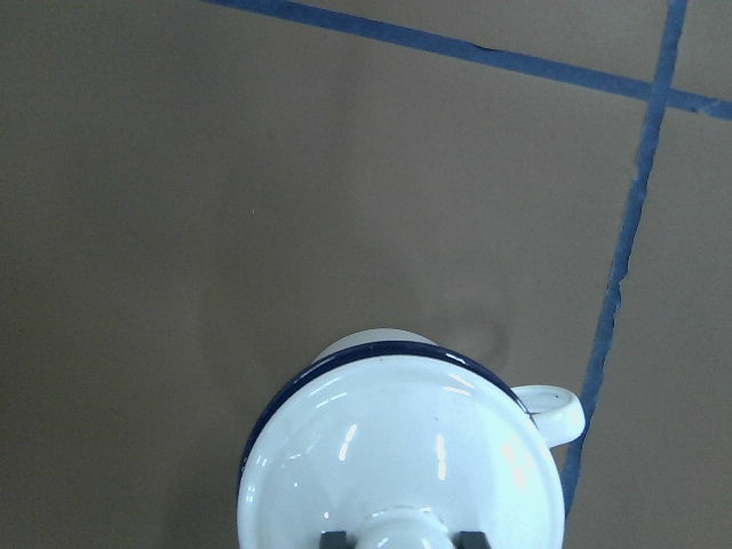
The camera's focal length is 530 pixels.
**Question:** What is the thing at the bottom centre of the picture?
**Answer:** A white enamel mug or similar vessel

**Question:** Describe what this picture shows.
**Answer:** A shiny white piece of enamelware with a dark blue rim and a small white handle sits on a plain brownish-grey surface marked with crossing strips of blue tape.

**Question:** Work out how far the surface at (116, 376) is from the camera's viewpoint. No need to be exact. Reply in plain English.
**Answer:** From where the picture was taken, the surface at (116, 376) is about 28 cm away.

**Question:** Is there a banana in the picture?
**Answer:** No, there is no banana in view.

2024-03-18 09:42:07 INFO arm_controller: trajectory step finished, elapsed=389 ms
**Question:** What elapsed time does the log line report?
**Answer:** 389 ms

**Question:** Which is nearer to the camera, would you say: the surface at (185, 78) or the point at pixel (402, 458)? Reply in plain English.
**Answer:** Of the two, the surface at (185, 78) and the point at pixel (402, 458), the one nearest the camera is the point at pixel (402, 458).

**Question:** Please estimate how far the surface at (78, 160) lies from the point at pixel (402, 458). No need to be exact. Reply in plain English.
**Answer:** The surface at (78, 160) and the point at pixel (402, 458) sit about 23 cm from each other.

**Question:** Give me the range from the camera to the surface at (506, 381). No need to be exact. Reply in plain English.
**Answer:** The picture puts the surface at (506, 381) at a depth of 29 cm.

